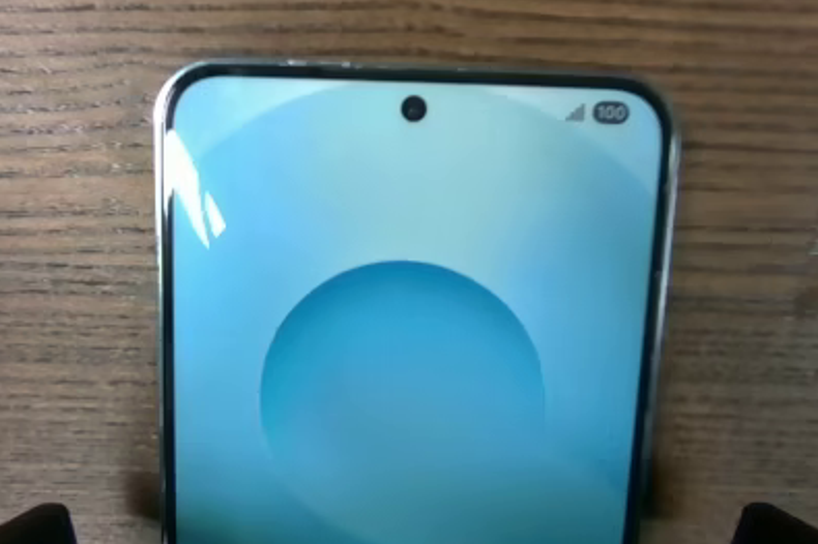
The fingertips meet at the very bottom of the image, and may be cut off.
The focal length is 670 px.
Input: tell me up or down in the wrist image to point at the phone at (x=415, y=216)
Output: up
